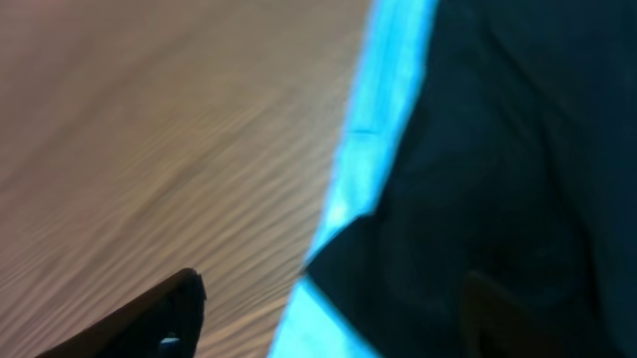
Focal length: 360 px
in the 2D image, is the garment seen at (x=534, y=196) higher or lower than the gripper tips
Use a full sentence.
In the 2D image, the garment seen at (x=534, y=196) appears higher than the gripper tips.
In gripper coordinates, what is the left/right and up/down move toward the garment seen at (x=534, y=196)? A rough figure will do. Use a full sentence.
To line the gripper up with the garment seen at (x=534, y=196) in its own frame, it should move 11 cm right and 3 cm down.
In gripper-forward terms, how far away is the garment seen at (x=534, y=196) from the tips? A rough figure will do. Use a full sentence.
The axial distance from the jaws to the garment seen at (x=534, y=196) is 10 cm.
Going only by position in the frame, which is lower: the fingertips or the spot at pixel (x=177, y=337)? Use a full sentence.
The spot at pixel (x=177, y=337) is lower in the frame.
